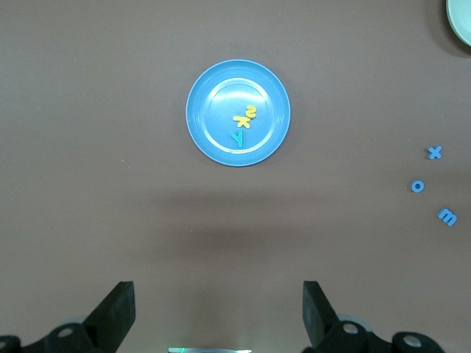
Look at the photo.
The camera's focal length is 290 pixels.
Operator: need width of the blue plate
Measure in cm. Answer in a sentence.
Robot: The width of the blue plate is 19.9 cm.
